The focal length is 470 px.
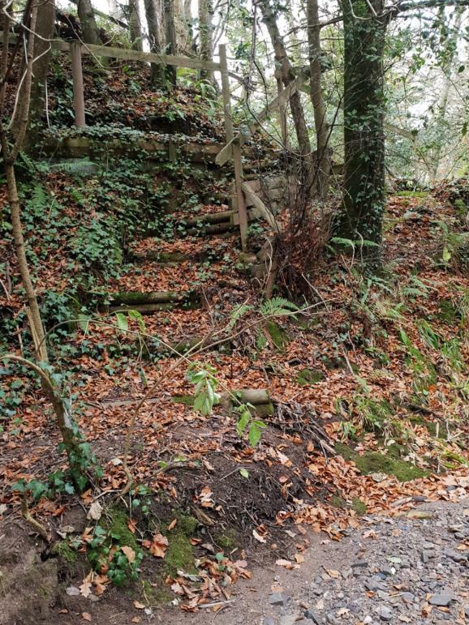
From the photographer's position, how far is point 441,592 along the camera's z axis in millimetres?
2774

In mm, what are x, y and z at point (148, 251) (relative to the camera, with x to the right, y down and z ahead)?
(-1362, -961, 7391)

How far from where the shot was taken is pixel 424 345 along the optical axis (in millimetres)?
6305

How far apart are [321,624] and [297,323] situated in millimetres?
3860

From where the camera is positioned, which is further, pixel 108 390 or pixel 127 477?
pixel 108 390

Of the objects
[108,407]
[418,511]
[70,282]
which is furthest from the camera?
[70,282]

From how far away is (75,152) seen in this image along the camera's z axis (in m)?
7.99

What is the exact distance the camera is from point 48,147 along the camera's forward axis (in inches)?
308

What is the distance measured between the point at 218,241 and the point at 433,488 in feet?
15.7

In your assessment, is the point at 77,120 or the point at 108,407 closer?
the point at 108,407

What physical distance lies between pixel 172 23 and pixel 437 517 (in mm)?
13093

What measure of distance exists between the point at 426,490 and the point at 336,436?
917 millimetres

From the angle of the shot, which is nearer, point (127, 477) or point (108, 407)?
point (127, 477)

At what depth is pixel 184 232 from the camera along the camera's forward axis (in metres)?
8.03

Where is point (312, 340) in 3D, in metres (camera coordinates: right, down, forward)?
(1.00, 0.35, 5.90)

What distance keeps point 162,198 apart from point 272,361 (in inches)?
171

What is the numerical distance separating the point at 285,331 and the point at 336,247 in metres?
1.88

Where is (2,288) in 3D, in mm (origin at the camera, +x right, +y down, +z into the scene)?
(-2692, -272, 5443)

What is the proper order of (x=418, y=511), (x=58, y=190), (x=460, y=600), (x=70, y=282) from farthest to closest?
1. (x=58, y=190)
2. (x=70, y=282)
3. (x=418, y=511)
4. (x=460, y=600)

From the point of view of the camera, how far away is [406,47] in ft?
21.2

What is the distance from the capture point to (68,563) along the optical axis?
2.75 metres

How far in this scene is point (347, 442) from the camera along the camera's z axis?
4.58 metres

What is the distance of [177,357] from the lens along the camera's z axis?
5.53 m
